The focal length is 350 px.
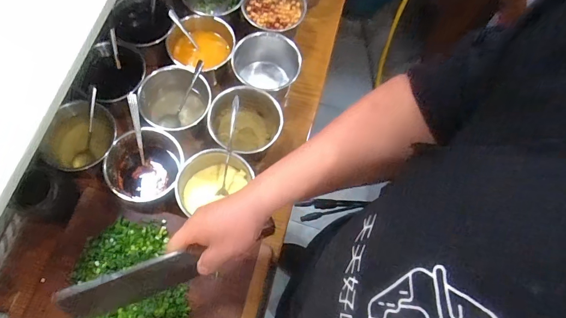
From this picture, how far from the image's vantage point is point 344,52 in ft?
5.208

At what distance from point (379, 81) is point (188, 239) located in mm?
1406

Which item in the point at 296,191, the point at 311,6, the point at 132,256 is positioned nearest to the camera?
the point at 296,191

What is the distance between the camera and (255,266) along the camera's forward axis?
1.888 ft

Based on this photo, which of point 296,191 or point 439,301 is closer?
point 439,301

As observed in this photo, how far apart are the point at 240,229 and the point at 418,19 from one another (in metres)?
1.685

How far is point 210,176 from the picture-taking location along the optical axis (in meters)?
0.635

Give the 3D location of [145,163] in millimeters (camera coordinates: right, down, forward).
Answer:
(-254, 8, 617)

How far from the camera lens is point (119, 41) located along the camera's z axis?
0.649 m

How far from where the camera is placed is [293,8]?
75.7cm

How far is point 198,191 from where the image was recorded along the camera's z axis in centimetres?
62.3

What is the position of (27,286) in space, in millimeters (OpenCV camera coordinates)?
(-434, 215, 535)

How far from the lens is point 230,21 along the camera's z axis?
28.39 inches

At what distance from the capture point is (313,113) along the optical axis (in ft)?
2.465

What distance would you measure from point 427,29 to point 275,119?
1.393m

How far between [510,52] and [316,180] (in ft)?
0.679

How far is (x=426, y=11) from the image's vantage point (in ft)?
5.693

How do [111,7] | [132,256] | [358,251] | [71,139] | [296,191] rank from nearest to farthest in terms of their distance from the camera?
[358,251] < [296,191] < [132,256] < [71,139] < [111,7]

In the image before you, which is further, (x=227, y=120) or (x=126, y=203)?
(x=227, y=120)

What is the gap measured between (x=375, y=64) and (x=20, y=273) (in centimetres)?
149.8

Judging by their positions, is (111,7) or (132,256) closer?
(132,256)

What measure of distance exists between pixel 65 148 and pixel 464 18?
1747 millimetres

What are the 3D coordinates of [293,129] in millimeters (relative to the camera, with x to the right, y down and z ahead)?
(19, -60, 731)
